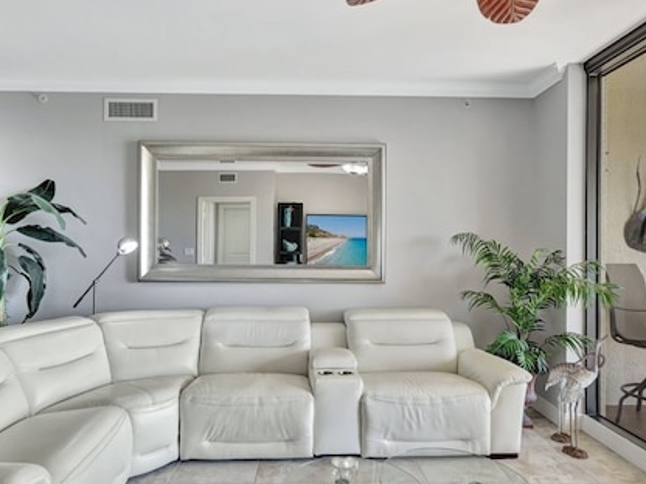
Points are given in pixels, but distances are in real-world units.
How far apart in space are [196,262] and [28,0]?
202cm

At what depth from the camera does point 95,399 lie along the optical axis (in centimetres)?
242

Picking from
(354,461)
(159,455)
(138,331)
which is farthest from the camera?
(138,331)

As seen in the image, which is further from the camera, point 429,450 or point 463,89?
point 463,89

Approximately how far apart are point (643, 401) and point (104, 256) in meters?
4.04

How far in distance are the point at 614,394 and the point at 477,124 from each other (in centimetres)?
226

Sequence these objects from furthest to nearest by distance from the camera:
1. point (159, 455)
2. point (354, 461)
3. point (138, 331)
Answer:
point (138, 331) > point (159, 455) > point (354, 461)

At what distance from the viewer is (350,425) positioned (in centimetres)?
267

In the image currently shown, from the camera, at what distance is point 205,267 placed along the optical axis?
11.5 ft

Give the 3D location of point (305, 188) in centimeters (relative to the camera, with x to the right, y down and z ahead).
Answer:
(-15, -45, 355)

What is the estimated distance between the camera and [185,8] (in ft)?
7.61

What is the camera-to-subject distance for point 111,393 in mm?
2536

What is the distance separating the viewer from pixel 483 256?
3.28m

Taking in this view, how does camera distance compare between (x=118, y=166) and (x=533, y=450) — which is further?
(x=118, y=166)

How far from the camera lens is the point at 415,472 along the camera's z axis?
190 cm

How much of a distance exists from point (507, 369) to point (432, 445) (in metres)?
0.66

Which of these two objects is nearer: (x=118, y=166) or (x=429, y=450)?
(x=429, y=450)

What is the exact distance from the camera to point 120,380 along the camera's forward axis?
2.89 metres

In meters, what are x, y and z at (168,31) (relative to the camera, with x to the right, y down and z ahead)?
(-0.96, -1.30, 2.58)

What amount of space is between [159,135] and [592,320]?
12.0ft

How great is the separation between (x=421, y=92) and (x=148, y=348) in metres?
2.91

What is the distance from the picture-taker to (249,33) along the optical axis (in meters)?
2.61

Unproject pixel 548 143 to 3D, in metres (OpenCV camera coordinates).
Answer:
(1.79, -0.78, 3.37)
